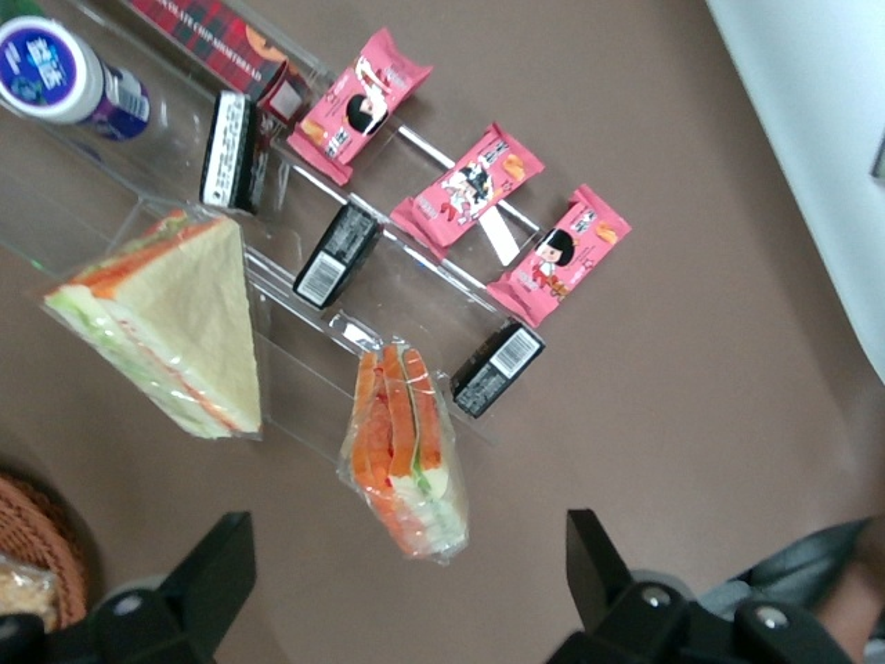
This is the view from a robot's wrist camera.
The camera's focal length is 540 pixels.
What forward distance along the approach axis separates the fingertips from the small black packet @ (x=508, y=352)?
a: 0.222 metres
b: 0.456 metres
c: 0.052 metres
d: 0.108 metres
=> a
In image terms, is the small black packet @ (x=508, y=352) left of the end effector?
a: No
b: Yes
=> a
In the image seen by the wrist camera, must the arm shift upward or downward to aim at the small black packet @ (x=508, y=352)?
a: up
b: down
=> a
